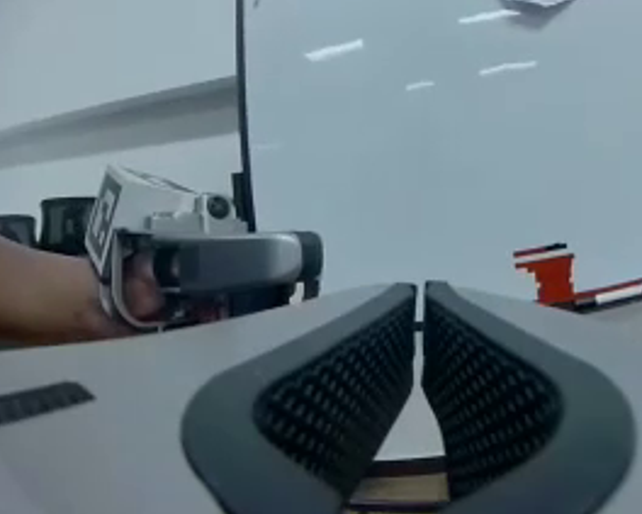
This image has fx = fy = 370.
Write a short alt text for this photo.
Wrist view of gripper fingers facing a glossy white board

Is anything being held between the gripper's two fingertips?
No, nothing is held between the tips

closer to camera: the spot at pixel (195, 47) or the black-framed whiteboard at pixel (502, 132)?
The black-framed whiteboard at pixel (502, 132).

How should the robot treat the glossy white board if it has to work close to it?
Move slowly and avoid scraping the hard fingertips across its shiny surface.

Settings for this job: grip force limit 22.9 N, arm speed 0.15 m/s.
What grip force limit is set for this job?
The grip force limit is 22.9 N.

